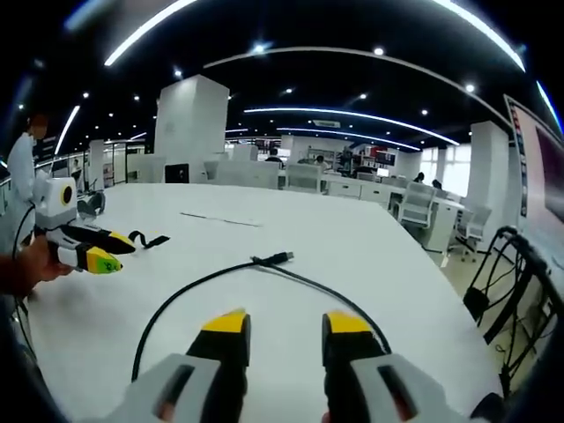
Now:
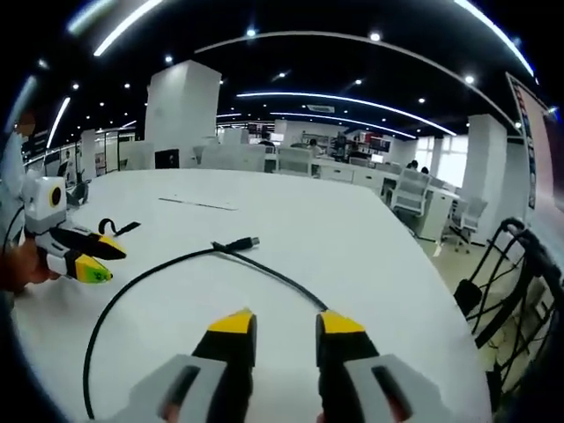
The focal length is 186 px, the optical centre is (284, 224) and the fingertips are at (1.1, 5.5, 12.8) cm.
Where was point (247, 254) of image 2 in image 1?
[284, 267]
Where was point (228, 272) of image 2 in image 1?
[270, 284]
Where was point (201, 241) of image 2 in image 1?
[234, 256]
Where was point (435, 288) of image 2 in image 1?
[443, 293]
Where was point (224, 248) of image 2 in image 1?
[263, 261]
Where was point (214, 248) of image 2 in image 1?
[254, 262]
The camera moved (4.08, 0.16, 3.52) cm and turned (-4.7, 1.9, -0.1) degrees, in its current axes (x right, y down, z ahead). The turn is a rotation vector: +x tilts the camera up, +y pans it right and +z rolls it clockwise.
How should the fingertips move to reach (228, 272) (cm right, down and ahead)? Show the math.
Match in image 1: (270, 284)
Lens distortion: too large to triangulate
Depth by eye ≈ 23.5 cm
Right of the camera ≈ -7.4 cm
Down from the camera ≈ 6.5 cm
Offset = (right, down, depth) - fingertips = (-7.4, 6.5, 23.5) - (1.1, 5.5, 12.8) = (-8.5, 1.0, 10.7) cm
Between the fingers? no
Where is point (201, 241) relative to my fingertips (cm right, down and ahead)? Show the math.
Match in image 1: (234, 256)
Lens distortion: too large to triangulate
Depth by eye ≈ 29.7 cm
Right of the camera ≈ -14.3 cm
Down from the camera ≈ 3.0 cm
Offset = (right, down, depth) - fingertips = (-14.3, 3.0, 29.7) - (1.1, 5.5, 12.8) = (-15.4, -2.5, 16.9) cm
Between the fingers? no
